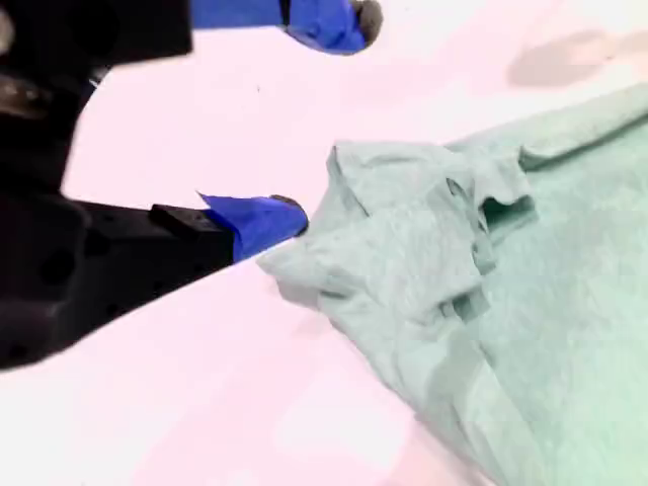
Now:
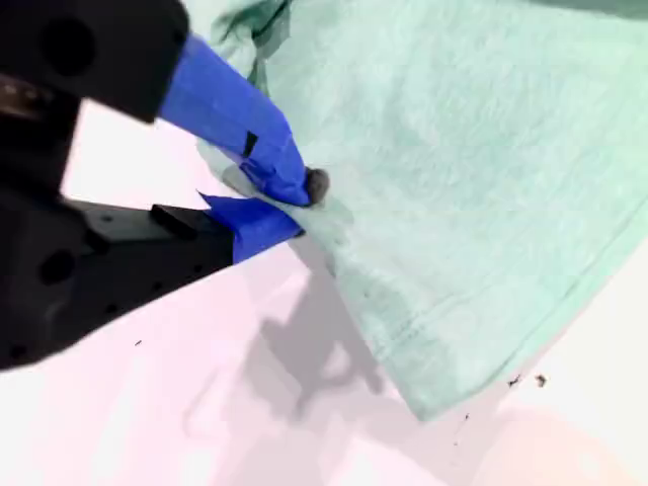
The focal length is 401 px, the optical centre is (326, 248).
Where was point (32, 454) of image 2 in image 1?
out of view
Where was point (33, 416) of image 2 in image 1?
out of view
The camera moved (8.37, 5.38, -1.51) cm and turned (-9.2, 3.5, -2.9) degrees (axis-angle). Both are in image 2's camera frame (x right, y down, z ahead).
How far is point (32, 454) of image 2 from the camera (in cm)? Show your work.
Match in image 1: out of view, so can't triangulate
Depth by eye ≈ 21.6 cm
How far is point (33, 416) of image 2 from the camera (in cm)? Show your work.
Match in image 1: out of view, so can't triangulate
Depth by eye ≈ 22.0 cm
